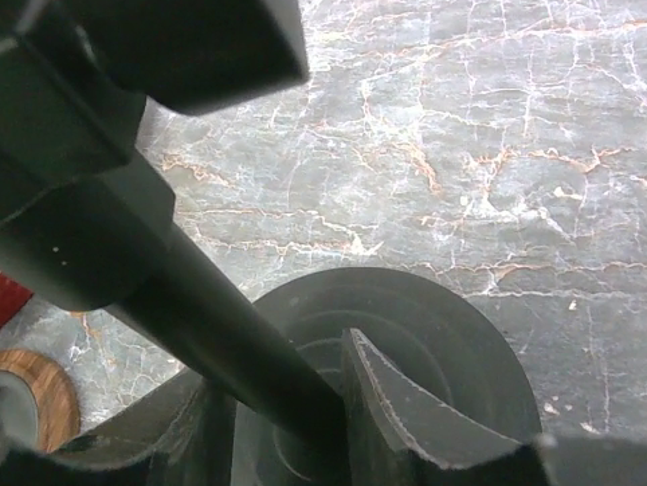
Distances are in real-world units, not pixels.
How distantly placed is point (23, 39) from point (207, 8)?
0.045ft

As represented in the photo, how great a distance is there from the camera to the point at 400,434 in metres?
0.077

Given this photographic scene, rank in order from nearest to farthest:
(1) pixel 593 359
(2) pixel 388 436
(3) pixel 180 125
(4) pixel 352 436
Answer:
(2) pixel 388 436, (4) pixel 352 436, (1) pixel 593 359, (3) pixel 180 125

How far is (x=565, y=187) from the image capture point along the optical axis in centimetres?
18.4

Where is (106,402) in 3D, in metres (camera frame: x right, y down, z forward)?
(-0.085, 0.062, 0.198)

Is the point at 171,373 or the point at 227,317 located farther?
the point at 171,373

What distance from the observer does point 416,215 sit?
19.8 cm

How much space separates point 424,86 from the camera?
23.1cm

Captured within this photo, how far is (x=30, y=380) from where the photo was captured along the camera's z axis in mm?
204

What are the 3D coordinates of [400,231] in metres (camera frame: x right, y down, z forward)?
(0.028, -0.004, 0.196)

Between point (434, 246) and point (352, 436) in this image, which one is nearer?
point (352, 436)

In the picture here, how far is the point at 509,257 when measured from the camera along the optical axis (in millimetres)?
178

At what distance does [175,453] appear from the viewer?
71 millimetres

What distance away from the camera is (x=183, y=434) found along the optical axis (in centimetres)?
7.8

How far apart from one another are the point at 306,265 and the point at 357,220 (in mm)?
26

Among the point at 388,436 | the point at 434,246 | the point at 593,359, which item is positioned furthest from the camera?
the point at 434,246

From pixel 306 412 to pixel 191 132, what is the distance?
0.186 meters

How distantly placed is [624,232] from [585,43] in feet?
0.289

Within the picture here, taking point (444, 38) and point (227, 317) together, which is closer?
point (227, 317)

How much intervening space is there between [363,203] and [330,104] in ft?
0.200

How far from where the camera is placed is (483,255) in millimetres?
181

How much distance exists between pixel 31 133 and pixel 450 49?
0.733ft

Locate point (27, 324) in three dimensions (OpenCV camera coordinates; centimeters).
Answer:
(-13.7, 3.7, 23.3)
